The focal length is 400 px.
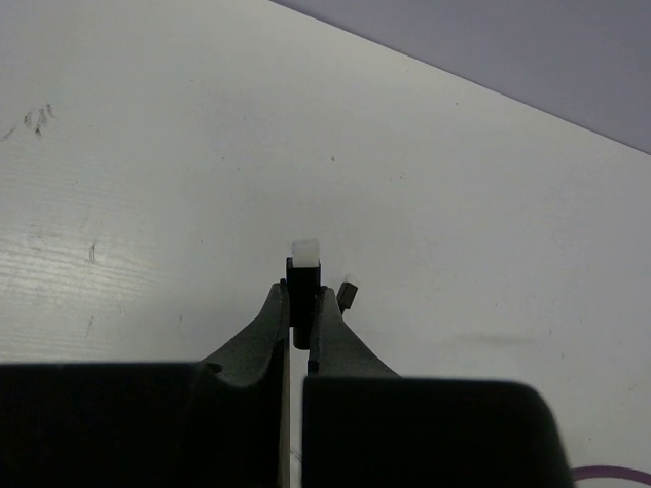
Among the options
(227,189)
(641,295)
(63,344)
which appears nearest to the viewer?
(63,344)

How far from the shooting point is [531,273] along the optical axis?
1.637ft

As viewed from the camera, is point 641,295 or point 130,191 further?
point 641,295

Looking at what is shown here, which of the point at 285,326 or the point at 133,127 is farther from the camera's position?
the point at 133,127

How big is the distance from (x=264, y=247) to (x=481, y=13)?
311 millimetres

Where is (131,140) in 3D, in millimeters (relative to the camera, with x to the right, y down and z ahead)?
(-158, -85, 326)

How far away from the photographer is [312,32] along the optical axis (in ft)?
1.345

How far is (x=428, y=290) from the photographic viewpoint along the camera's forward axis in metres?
0.430

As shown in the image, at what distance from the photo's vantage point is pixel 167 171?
1.098 feet

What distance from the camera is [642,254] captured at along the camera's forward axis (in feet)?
1.978

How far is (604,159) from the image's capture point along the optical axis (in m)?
0.593

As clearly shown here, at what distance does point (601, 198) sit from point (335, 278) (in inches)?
17.50

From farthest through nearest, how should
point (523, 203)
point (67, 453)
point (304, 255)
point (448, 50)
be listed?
point (523, 203) > point (448, 50) > point (304, 255) > point (67, 453)

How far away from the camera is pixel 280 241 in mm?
368

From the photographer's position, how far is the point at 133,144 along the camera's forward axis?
326mm

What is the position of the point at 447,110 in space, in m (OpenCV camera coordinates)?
(0.144, -0.157, 0.474)

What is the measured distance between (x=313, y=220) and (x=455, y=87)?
0.256 metres

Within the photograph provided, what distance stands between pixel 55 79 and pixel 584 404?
2.191 feet

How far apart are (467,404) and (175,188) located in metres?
0.339

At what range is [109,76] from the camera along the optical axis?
12.79 inches

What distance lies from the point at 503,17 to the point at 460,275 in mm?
266

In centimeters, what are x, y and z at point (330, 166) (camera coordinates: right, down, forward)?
(0.5, -7.6, 40.0)

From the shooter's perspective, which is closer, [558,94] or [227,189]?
[227,189]
